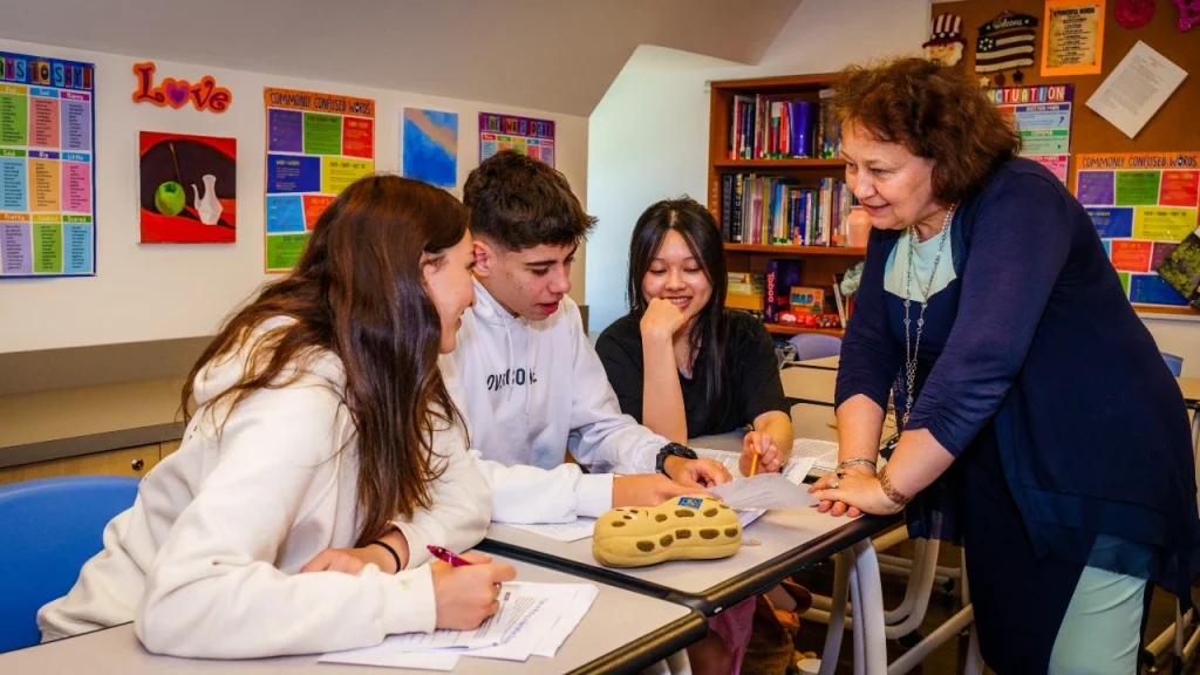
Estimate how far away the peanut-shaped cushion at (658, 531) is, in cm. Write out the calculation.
Edge pixels: (591, 543), (743, 528)
True size ≈ 20.5 cm
Size in the image = √((743 − 591)² + (543 − 528)²) = 153 px
Focal length ≈ 980 px
Depth = focal length × true size ÷ size in the image = 980 × 20.5 ÷ 153 = 131.3 cm
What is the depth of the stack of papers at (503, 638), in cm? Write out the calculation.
Edge pixels: (318, 657), (574, 627)
True size ≈ 27.6 cm
Size in the image = √((574 − 318)² + (657 − 627)²) = 258 px
Depth = focal length × true size ÷ size in the image = 980 × 27.6 ÷ 258 = 104.8 cm
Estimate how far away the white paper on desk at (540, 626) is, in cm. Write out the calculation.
Edge pixels: (463, 654), (598, 589)
True size ≈ 17.0 cm
Size in the image = √((598 − 463)² + (654 − 589)²) = 150 px
Depth = focal length × true size ÷ size in the image = 980 × 17.0 ÷ 150 = 111.1 cm
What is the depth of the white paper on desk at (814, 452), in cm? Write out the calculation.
Edge pixels: (792, 454), (837, 454)
True size ≈ 9.7 cm
Size in the image = 837 − 792 = 45 px
Depth = focal length × true size ÷ size in the image = 980 × 9.7 ÷ 45 = 211.2 cm
